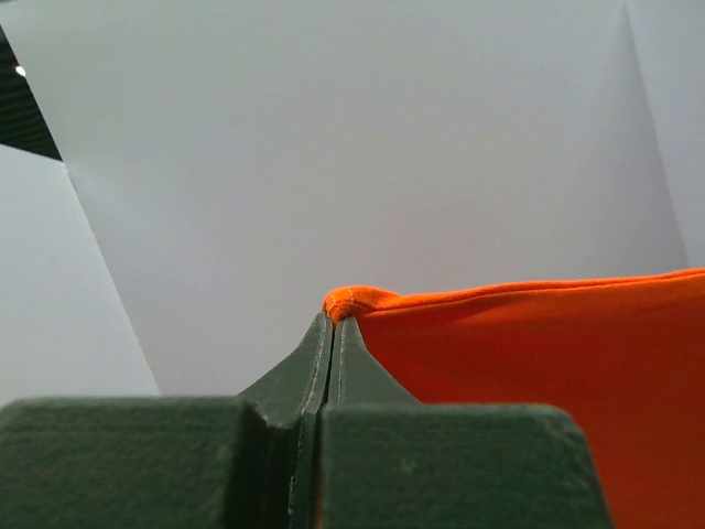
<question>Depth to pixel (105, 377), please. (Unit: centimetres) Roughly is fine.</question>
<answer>70</answer>
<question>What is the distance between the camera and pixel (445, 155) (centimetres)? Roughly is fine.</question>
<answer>90</answer>
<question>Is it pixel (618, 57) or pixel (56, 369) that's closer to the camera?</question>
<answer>pixel (56, 369)</answer>
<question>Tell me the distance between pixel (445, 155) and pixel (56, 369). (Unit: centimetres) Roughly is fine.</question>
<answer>78</answer>
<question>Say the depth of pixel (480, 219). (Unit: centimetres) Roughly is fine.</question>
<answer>93</answer>
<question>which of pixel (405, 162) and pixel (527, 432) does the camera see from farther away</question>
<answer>pixel (405, 162)</answer>
